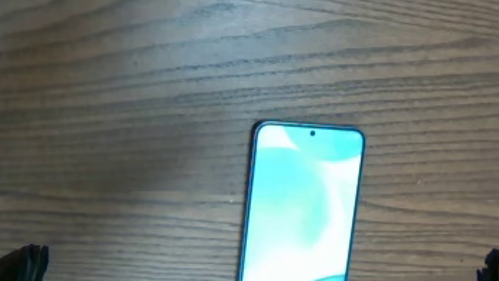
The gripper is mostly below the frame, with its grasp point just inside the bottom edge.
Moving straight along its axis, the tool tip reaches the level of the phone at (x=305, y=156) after 18 cm.
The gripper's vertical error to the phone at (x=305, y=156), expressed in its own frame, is 8 cm down.
